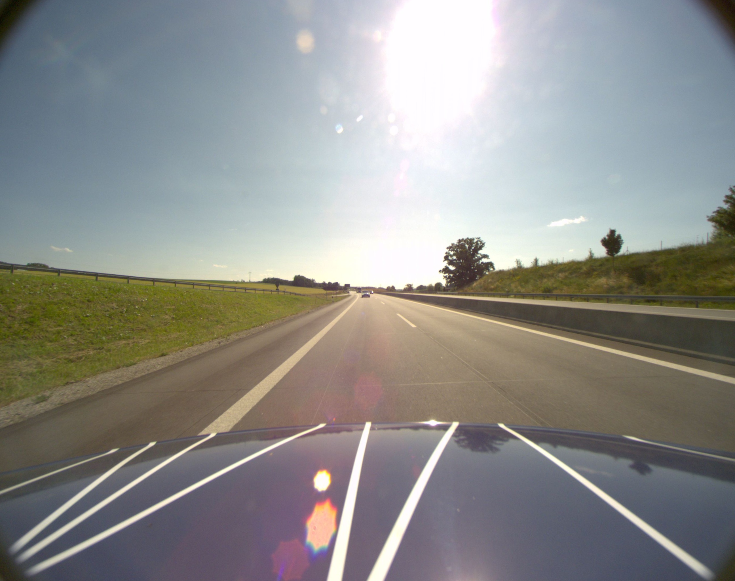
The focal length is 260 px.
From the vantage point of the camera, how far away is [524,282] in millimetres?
44080

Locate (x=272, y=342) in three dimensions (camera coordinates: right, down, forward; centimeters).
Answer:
(-327, 166, 874)

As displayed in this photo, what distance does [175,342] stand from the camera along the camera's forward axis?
10.5 meters

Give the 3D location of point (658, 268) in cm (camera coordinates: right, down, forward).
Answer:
(2879, -251, 2572)

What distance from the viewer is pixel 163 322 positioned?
39.8ft

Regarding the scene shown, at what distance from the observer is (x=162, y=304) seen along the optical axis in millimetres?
13682

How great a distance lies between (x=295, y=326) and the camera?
1250 centimetres

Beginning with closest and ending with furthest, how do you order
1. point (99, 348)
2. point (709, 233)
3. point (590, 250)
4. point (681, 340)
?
1. point (681, 340)
2. point (99, 348)
3. point (709, 233)
4. point (590, 250)

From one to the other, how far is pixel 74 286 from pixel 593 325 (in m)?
20.1

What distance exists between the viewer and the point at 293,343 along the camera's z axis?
28.0ft

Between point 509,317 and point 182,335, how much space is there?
1485 cm

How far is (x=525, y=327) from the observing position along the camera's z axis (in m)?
10.1

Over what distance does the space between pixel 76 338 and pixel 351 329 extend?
9.33 m

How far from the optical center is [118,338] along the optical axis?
9.47 metres

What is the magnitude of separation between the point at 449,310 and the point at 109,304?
60.8ft

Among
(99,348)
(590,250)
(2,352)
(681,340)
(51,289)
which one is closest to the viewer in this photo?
(681,340)

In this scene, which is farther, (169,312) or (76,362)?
(169,312)

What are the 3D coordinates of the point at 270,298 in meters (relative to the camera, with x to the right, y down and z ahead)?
(-11.73, 0.55, 30.73)

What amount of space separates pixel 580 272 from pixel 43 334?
155ft

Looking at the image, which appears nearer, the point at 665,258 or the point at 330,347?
the point at 330,347

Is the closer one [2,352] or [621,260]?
[2,352]

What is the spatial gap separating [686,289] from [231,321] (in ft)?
112

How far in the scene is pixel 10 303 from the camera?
331 inches
